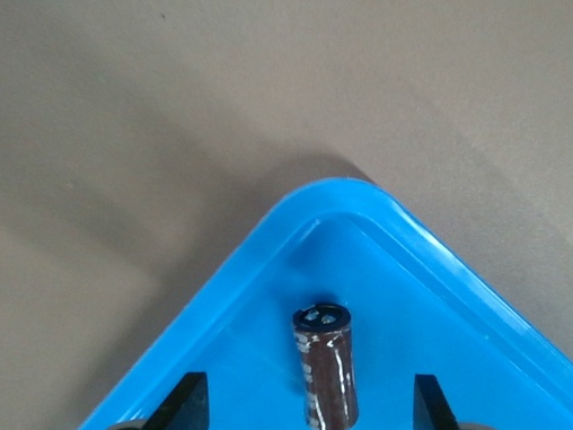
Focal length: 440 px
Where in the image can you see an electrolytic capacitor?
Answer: <325, 368>
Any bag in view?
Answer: no
